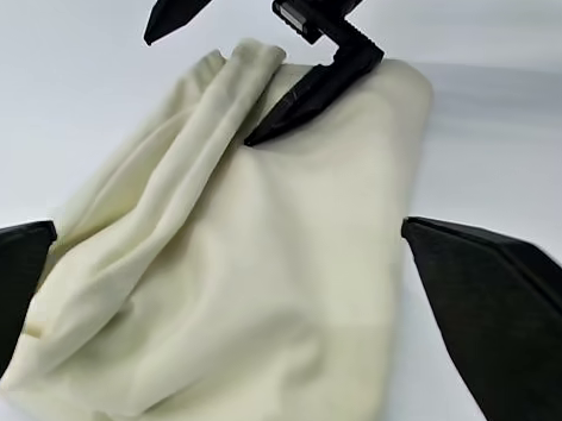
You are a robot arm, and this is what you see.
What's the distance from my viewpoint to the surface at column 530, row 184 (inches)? 8.2 inches
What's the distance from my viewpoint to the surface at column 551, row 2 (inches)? 15.5 inches
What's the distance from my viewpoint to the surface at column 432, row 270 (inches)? 3.4 inches
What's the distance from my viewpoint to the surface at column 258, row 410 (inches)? 4.4 inches
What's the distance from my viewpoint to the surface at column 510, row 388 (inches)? 2.5 inches
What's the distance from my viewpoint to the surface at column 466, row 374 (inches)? 3.0 inches
